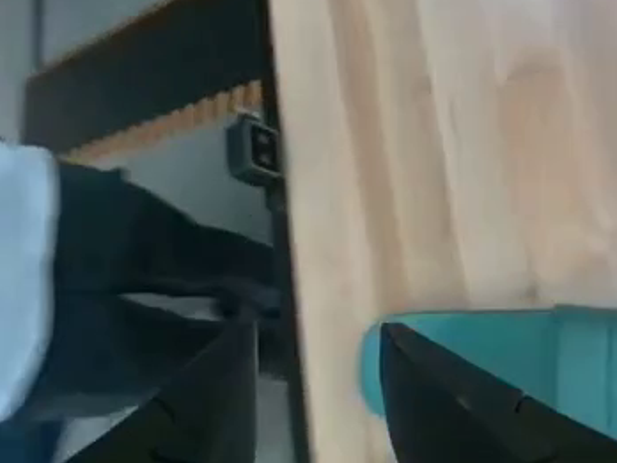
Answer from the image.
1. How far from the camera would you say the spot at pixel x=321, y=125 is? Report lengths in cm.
50.3
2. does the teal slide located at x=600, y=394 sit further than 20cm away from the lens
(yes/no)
yes
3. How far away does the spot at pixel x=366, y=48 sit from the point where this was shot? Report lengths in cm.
49.3
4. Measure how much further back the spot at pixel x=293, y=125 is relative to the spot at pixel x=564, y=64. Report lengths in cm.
11.5
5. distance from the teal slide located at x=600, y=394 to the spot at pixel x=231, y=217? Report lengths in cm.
134.3
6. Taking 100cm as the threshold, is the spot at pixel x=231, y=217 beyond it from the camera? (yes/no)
yes
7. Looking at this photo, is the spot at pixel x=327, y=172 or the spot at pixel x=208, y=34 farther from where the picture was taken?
spot at pixel x=208, y=34
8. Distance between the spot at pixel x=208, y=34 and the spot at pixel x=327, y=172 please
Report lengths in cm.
147.3
